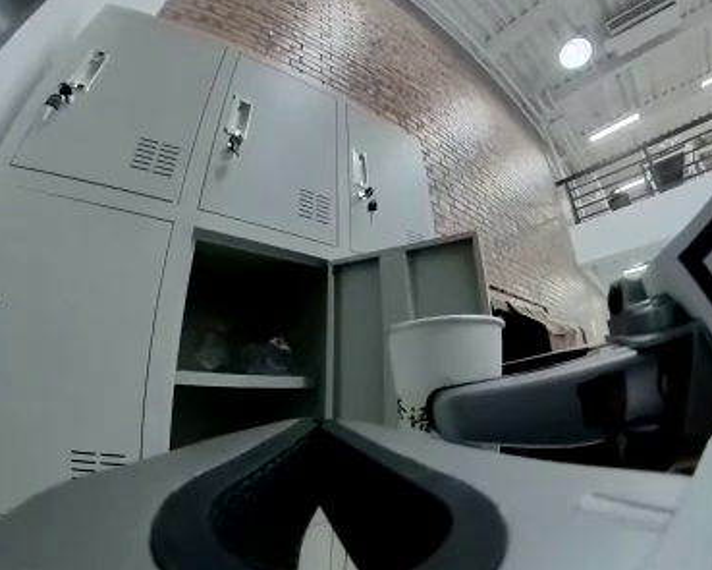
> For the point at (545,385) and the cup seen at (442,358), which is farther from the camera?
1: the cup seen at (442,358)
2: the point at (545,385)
1
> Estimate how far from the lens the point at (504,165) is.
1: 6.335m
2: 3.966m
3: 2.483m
3
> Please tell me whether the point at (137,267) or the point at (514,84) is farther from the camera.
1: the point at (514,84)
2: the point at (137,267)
1
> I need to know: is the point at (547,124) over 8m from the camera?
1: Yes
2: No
2
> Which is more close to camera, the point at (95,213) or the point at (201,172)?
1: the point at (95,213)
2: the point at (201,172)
1
